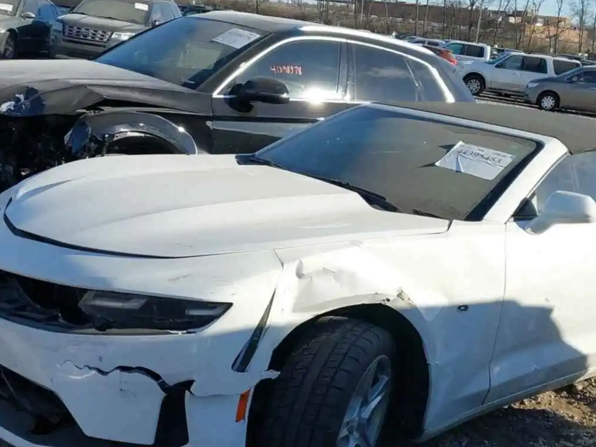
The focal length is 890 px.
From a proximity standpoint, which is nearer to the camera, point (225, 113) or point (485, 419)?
point (485, 419)

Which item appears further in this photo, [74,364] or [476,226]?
[476,226]

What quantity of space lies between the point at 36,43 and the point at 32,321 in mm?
17377

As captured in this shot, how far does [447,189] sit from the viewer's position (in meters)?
4.01

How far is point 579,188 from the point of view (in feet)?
14.1

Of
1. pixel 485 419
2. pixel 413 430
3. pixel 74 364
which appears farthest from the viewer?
pixel 485 419

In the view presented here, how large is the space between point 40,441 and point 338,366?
1062 mm

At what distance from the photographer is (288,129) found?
22.1 ft

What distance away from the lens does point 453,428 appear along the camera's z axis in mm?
4102

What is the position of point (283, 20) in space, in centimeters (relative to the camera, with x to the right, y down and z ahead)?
(-11, -167, 748)

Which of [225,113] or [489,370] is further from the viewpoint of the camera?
[225,113]

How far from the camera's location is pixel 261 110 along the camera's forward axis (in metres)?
6.60

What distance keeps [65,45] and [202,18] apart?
1143cm

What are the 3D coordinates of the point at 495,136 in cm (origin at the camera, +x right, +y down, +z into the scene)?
(98, -43, 438)

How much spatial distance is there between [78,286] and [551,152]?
233cm

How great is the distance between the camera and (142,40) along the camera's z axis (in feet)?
24.6

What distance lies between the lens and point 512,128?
444cm

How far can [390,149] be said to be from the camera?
4412 millimetres

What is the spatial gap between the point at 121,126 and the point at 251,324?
327 cm

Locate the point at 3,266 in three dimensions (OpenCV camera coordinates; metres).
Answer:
(-1.05, 0.16, 3.31)

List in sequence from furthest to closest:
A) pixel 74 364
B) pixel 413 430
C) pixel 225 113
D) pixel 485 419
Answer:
1. pixel 225 113
2. pixel 485 419
3. pixel 413 430
4. pixel 74 364

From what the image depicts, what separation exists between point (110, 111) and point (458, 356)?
332 centimetres

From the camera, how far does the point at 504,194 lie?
155 inches
